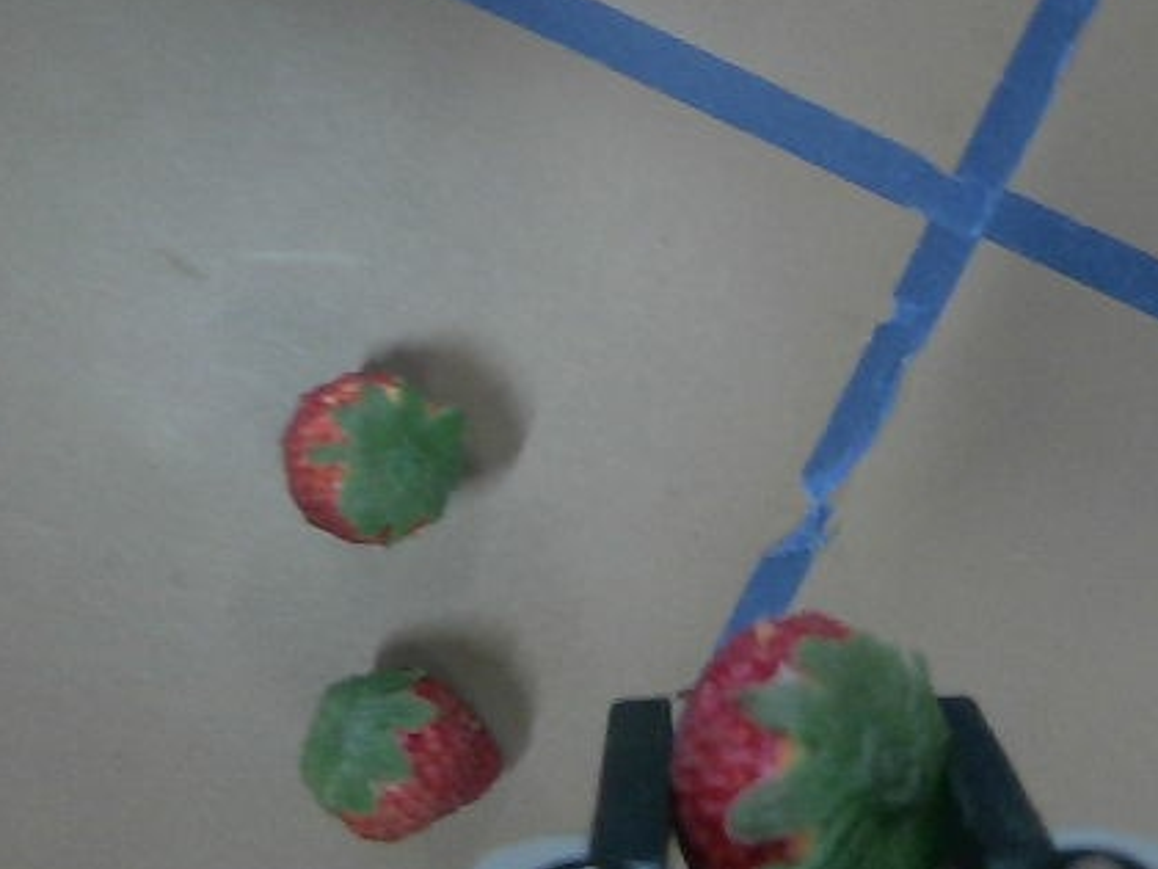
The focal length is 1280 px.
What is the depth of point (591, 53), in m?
0.227
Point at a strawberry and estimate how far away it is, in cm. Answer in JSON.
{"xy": [809, 757], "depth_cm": 13.5}
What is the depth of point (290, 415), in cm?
24.8
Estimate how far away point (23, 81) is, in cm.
23.5
